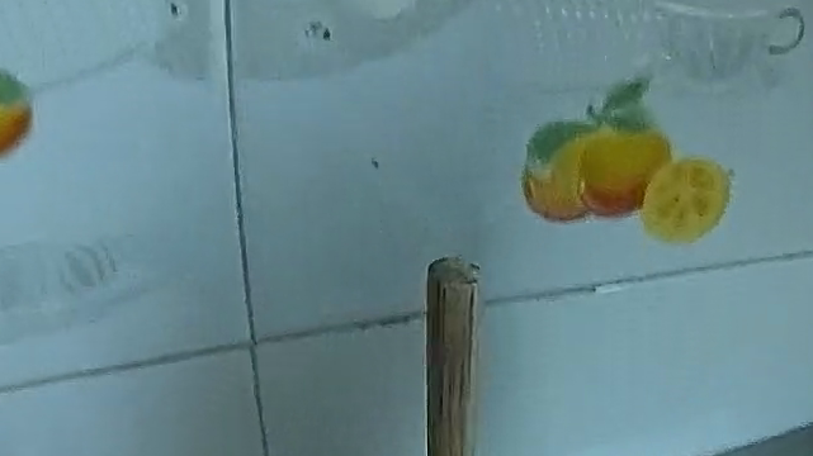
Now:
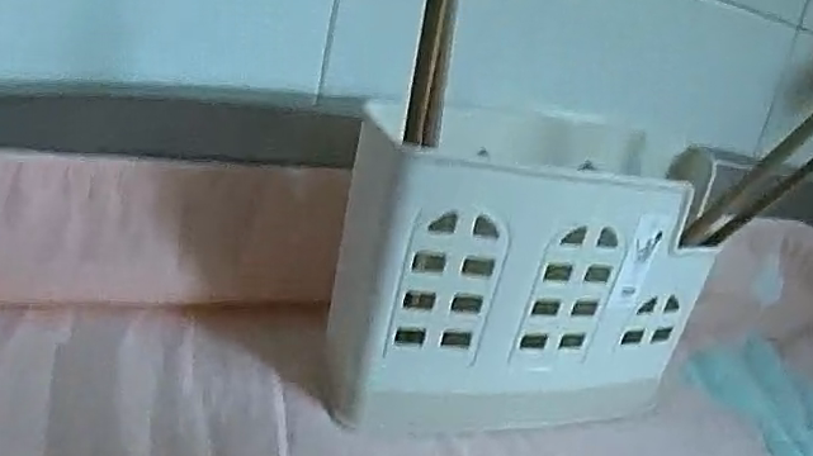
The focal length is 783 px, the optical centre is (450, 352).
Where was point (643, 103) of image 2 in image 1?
[713, 418]
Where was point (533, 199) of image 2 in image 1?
out of view
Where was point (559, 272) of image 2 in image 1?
out of view
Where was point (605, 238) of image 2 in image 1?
out of view
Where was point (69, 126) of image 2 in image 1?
out of view
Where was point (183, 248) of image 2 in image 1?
out of view
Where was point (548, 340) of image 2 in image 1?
out of view
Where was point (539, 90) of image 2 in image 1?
out of view
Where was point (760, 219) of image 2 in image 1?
out of view
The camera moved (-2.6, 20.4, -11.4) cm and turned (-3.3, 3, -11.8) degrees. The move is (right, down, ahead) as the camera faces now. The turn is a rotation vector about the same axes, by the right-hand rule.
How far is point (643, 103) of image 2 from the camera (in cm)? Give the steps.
Same point in image 1: (713, 418)
Lens distortion: too large to triangulate
Estimated depth ≈ 49.9 cm
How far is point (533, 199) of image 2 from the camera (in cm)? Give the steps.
Same point in image 1: out of view, so can't triangulate
Estimated depth ≈ 32.4 cm
